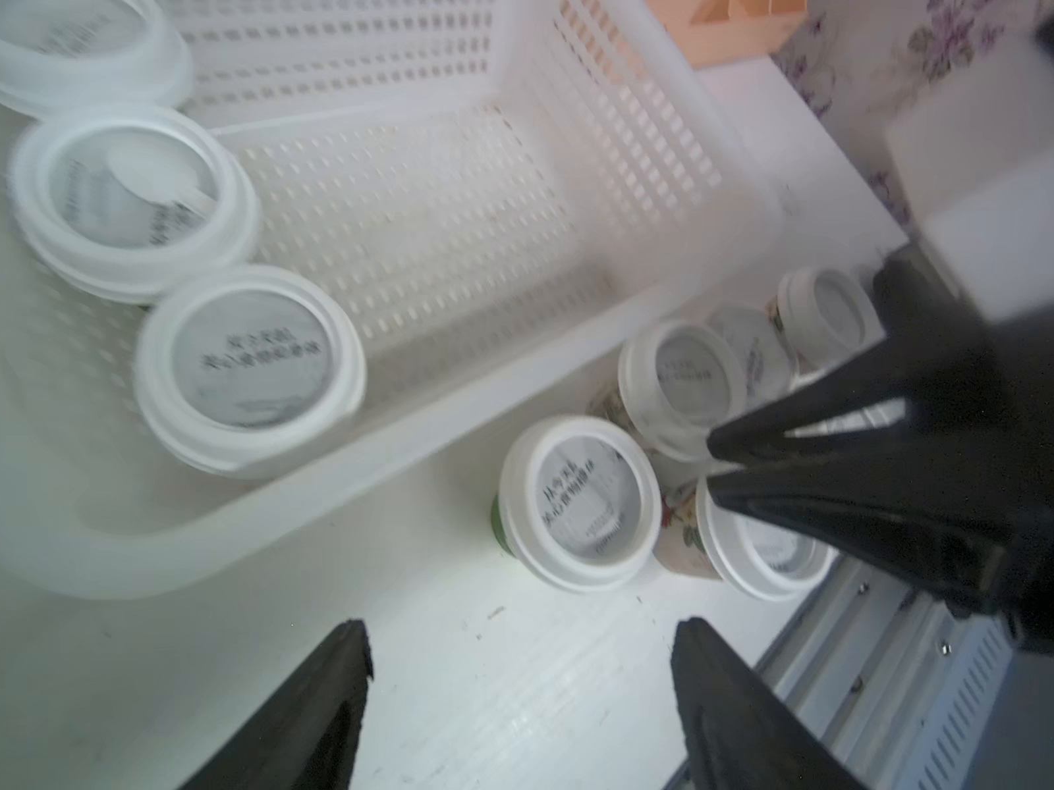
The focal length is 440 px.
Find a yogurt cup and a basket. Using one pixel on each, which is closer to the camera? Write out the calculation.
Yogurt cup: at (574, 514), depth ≈ 19.4 cm
Basket: at (508, 182), depth ≈ 33.1 cm
Depths: 19.4 < 33.1
Closer: yogurt cup
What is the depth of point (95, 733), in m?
0.169
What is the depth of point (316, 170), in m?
0.278
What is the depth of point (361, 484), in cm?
13.5
